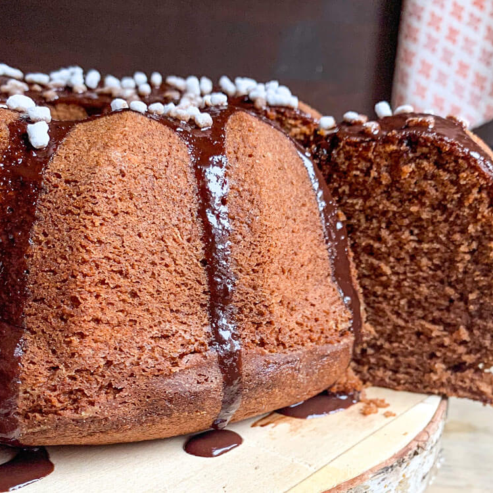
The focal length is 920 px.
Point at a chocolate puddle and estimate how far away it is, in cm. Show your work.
Pixel: (318, 405)
Edge pixels: (275, 411), (356, 399)
Span in pixels = √((356 - 275)² + (411 - 399)²) = 82 px
True span ≈ 2.4 cm
Depth = focal length × true span / span in pixels = 920 × 2.4 / 82 = 26.9 cm
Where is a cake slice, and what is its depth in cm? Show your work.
Pixel: (433, 255)
Edge pixels: (394, 115), (472, 397)
Span in pixels = √((472 - 394)² + (397 - 115)²) = 293 px
True span ≈ 8.7 cm
Depth = focal length × true span / span in pixels = 920 × 8.7 / 293 = 27.3 cm
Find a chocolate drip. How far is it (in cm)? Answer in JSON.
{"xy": [15, 270], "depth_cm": 23.1}
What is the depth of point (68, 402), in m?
0.231
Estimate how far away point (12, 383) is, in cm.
22.9
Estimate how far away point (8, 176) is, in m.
0.234
